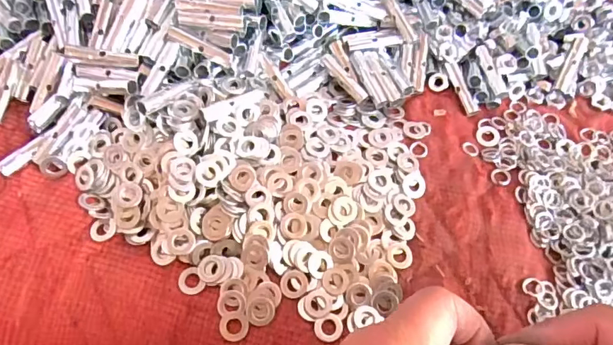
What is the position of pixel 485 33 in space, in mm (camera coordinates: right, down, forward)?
(132, -103, 345)

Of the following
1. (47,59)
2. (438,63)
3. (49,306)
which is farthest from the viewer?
(438,63)

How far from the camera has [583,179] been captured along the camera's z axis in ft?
0.980

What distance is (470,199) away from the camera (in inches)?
11.73

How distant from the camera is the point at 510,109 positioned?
0.344m

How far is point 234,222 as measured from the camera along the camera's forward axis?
0.274 metres

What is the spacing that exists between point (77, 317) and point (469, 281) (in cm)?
22.3

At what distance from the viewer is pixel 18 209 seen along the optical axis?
276 mm

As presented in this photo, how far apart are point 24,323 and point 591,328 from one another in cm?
28.1

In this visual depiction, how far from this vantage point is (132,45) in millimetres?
306

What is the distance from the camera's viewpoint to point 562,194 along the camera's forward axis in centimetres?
29.2

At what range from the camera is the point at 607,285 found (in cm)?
26.6

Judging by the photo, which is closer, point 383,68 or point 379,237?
point 379,237

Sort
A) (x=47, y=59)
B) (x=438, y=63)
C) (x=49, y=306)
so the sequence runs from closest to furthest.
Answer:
(x=49, y=306), (x=47, y=59), (x=438, y=63)

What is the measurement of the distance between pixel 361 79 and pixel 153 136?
14.7 cm

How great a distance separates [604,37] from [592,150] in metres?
0.092

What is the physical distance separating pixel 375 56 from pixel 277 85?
78mm

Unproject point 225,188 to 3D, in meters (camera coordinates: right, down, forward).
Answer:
(-0.048, 0.009, 0.278)

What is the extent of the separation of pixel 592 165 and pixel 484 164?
7.4 cm

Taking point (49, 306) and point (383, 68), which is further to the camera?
point (383, 68)

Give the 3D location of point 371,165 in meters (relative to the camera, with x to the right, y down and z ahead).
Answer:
(0.043, -0.004, 0.304)

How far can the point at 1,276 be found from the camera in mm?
259

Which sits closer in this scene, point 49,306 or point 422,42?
point 49,306
